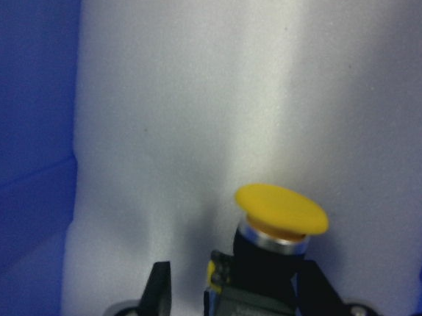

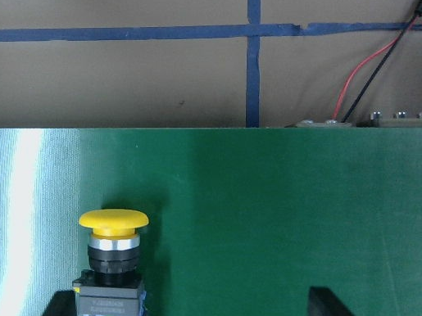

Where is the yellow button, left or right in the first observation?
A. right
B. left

A

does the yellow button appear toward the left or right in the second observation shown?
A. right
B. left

B

